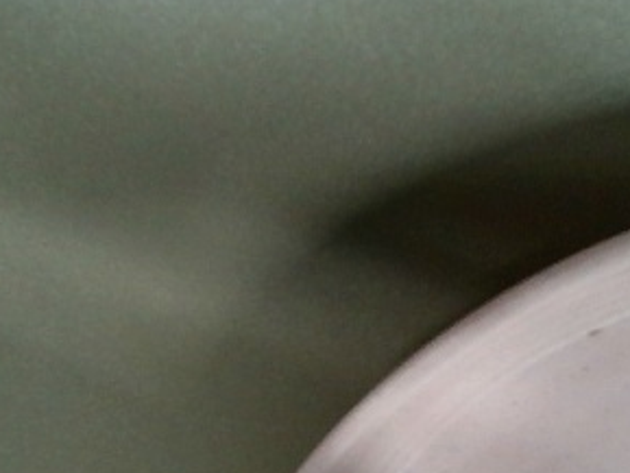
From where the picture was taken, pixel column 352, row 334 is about 13.9 centimeters away.
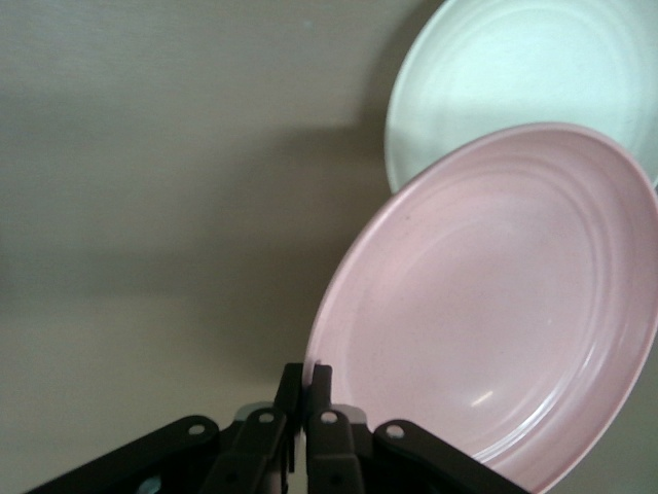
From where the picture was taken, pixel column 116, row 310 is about 29.0 centimeters away.
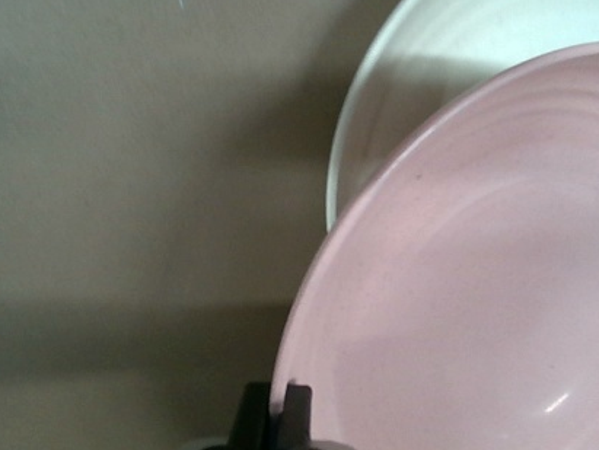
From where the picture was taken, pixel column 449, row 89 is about 19.3 centimeters away.
